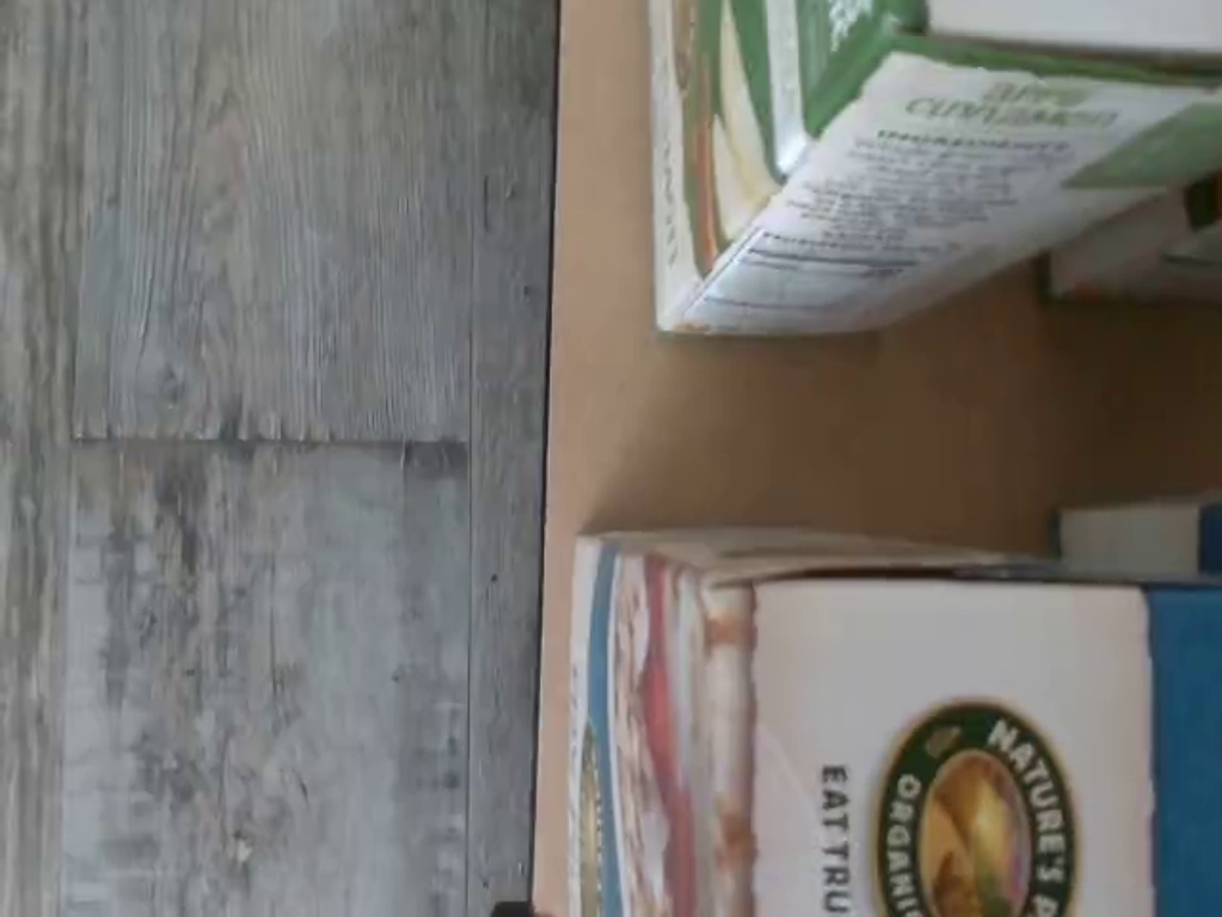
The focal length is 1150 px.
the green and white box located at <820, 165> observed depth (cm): 16
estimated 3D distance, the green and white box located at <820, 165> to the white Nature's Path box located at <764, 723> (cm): 8
